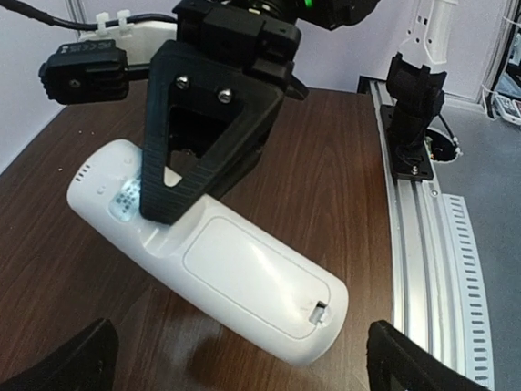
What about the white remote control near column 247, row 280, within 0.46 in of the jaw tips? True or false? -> false
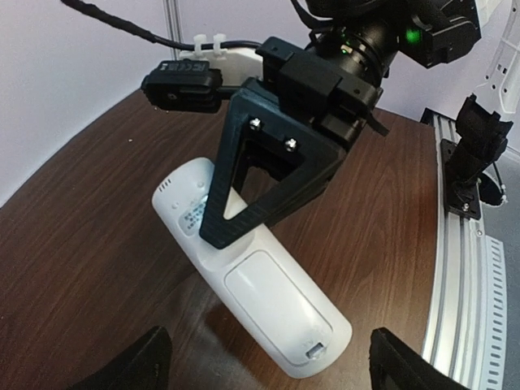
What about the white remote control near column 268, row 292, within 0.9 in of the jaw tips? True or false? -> false
